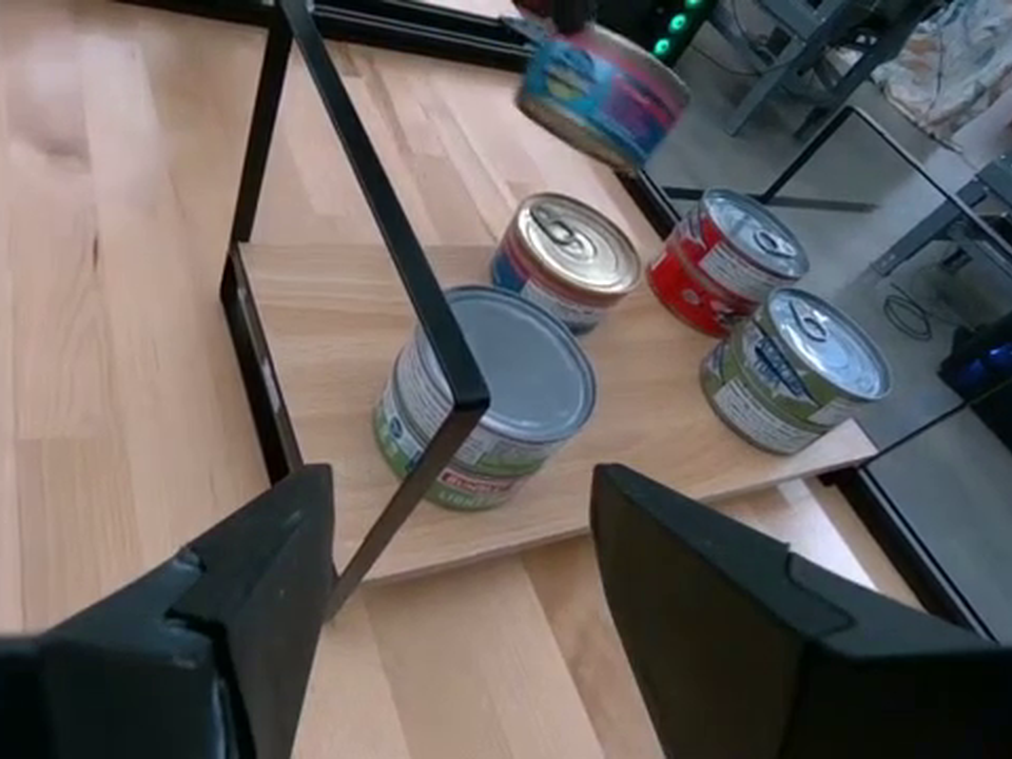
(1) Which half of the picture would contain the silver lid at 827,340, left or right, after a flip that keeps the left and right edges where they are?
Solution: right
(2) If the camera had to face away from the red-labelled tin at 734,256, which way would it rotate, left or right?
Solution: left
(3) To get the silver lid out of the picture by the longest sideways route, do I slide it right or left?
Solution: left
